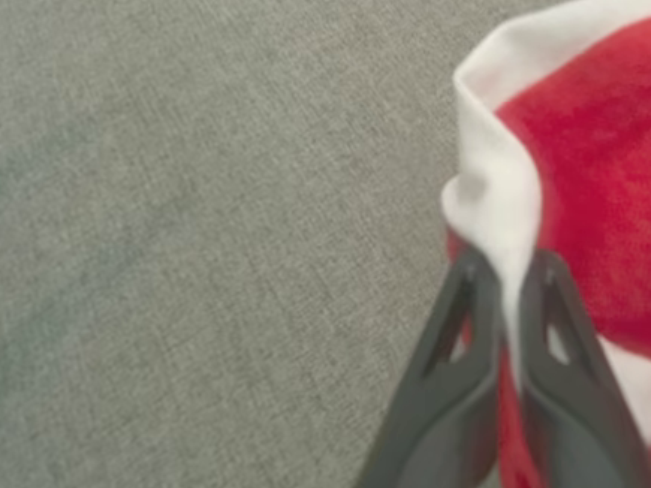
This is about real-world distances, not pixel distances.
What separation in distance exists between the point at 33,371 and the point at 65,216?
0.046m

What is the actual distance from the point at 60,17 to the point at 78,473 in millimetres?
167

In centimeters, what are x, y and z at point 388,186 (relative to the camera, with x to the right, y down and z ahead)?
(1.7, -1.5, 19.9)

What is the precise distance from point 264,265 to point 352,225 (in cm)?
2.4

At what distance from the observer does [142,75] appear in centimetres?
25.0

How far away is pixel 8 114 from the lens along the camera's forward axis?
10.18 inches

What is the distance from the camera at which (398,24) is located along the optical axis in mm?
236

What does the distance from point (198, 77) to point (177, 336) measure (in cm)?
9.0

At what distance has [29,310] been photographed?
0.213m

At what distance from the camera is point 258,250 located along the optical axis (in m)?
0.198

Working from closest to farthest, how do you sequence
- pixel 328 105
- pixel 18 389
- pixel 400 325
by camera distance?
pixel 400 325, pixel 18 389, pixel 328 105

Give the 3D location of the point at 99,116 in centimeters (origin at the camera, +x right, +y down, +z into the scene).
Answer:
(-6.8, -4.0, 24.5)

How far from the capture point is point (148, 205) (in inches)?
8.59

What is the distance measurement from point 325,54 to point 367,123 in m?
0.034

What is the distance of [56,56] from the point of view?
0.877 feet

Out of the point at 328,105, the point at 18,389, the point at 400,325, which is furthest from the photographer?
the point at 328,105

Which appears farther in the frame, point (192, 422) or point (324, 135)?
point (324, 135)

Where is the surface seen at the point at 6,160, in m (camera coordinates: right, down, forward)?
(-0.095, -0.026, 0.247)

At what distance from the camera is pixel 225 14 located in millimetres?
257

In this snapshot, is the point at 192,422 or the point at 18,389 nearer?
the point at 192,422

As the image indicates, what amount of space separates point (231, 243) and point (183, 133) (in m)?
0.046

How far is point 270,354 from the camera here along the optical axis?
181 mm

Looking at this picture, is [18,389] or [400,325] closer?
[400,325]
